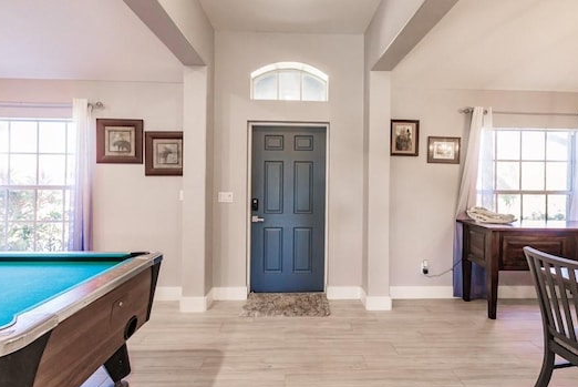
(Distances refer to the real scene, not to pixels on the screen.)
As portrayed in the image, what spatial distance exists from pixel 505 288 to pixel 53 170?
5336mm

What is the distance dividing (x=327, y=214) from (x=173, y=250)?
69.8 inches

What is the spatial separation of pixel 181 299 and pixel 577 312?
3099mm

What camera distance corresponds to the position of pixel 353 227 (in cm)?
354

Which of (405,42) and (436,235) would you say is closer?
(405,42)

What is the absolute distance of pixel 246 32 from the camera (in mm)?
3492

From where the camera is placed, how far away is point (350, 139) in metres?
3.49

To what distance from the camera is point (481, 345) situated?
8.19 feet

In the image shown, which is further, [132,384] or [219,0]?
[219,0]

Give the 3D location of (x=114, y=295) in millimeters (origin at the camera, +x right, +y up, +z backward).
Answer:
(-858, -502, -1657)

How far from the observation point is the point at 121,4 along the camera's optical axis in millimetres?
2869

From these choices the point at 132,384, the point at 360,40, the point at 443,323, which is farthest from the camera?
the point at 360,40

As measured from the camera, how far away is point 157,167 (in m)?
3.64

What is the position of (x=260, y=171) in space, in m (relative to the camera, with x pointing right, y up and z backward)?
(-0.31, 0.26, -3.65)

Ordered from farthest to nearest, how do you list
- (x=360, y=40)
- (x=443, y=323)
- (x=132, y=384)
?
(x=360, y=40), (x=443, y=323), (x=132, y=384)

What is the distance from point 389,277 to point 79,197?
3.44 meters

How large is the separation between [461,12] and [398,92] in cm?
103

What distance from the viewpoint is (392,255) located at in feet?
11.8

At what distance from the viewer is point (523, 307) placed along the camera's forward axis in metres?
3.25

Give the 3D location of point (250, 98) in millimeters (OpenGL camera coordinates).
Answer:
(-412, 1060, -3533)

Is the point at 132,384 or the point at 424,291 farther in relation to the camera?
the point at 424,291

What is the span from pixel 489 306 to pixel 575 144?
7.70 feet

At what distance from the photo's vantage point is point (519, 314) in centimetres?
308
